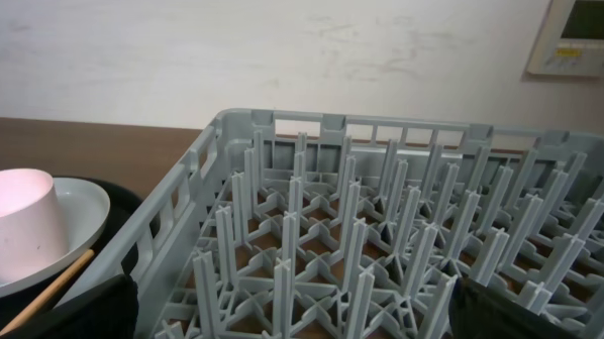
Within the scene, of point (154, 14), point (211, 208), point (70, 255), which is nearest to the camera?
point (70, 255)

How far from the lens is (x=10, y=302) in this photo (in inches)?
10.75

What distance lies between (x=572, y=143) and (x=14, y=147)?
832 millimetres

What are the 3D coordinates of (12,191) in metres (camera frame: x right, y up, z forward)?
(-0.266, -0.020, 0.290)

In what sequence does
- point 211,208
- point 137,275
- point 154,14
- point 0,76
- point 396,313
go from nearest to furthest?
1. point 137,275
2. point 396,313
3. point 211,208
4. point 154,14
5. point 0,76

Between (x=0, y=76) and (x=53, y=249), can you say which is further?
(x=0, y=76)

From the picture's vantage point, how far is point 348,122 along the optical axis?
0.437 meters

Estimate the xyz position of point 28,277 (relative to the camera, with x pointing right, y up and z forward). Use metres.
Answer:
(-0.241, -0.096, 0.278)

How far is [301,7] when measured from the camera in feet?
1.732

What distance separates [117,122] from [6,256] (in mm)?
421

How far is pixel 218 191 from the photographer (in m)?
0.416

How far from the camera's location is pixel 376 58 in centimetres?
56.1

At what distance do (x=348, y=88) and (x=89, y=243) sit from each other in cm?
45.5

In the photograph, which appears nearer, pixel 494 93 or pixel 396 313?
pixel 396 313

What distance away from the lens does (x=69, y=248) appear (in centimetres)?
32.4

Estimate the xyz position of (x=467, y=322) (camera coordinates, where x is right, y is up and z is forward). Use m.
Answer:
(0.043, -0.040, 0.087)

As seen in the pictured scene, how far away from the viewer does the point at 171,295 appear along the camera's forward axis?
272mm

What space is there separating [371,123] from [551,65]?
0.364 metres

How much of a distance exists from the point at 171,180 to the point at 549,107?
2.122ft

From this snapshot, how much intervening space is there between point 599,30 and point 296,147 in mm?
525

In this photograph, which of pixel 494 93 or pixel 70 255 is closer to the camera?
pixel 70 255

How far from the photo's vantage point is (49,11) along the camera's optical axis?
54.6 cm

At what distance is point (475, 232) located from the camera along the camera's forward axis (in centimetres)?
37.6
